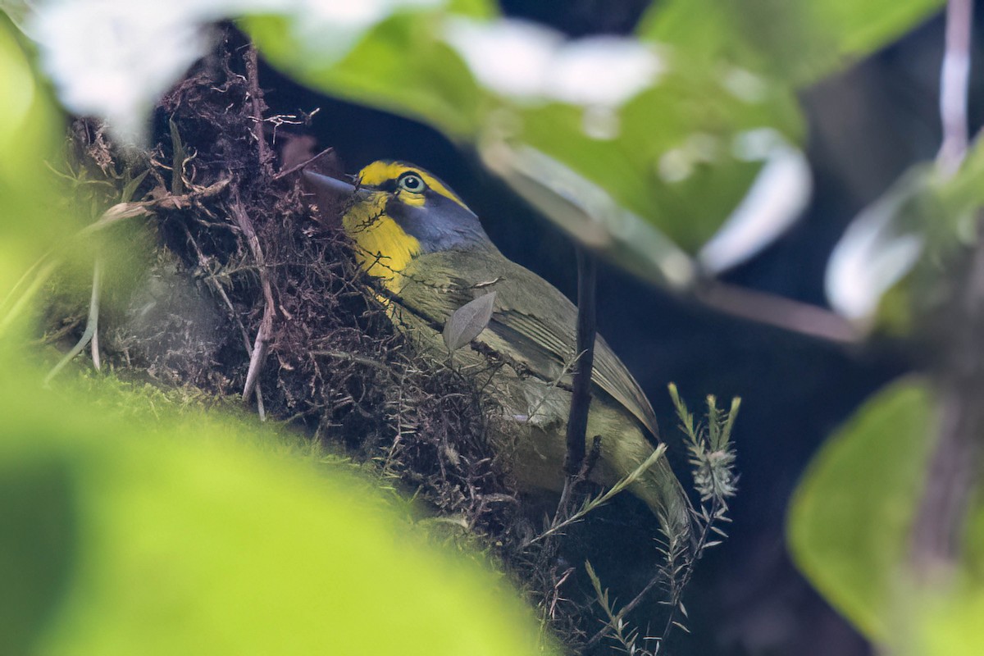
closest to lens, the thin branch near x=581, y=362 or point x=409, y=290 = The thin branch near x=581, y=362.
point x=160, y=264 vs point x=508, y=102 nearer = Point x=508, y=102.
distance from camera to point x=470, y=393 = 242 mm.
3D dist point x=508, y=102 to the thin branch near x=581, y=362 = 162 mm.
